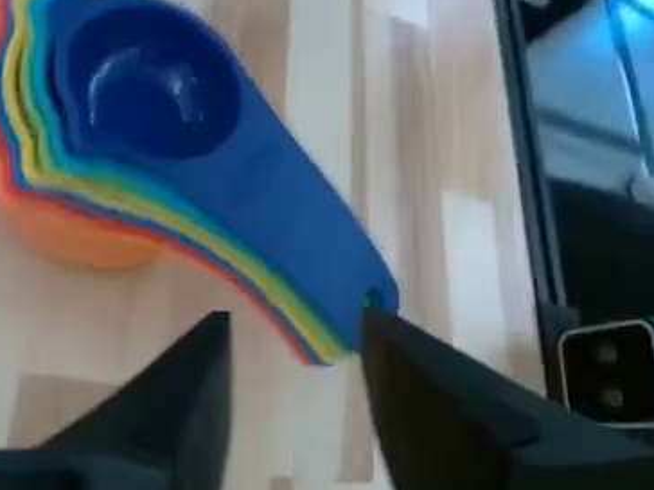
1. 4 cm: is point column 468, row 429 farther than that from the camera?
Yes
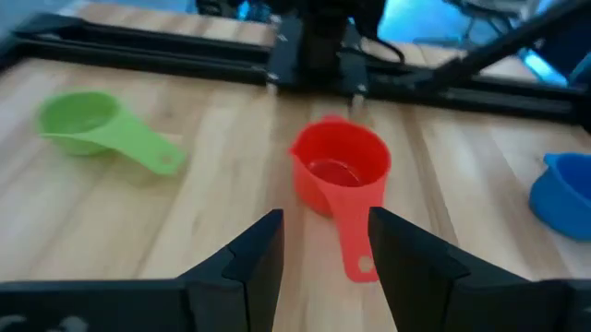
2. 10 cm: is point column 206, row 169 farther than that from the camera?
Yes
